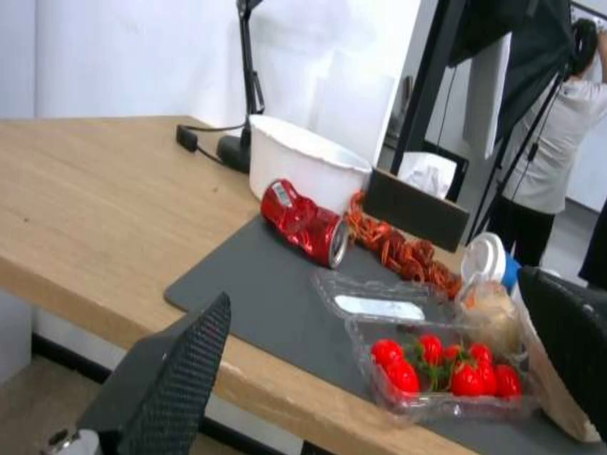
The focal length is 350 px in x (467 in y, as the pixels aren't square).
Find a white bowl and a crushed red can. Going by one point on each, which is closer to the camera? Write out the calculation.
White bowl: pixel (327, 173), depth ≈ 52.4 cm
Crushed red can: pixel (310, 227), depth ≈ 45.4 cm
Comparison: 45.4 < 52.4
Answer: crushed red can
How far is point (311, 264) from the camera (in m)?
0.450
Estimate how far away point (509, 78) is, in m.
1.217
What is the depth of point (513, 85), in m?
1.230
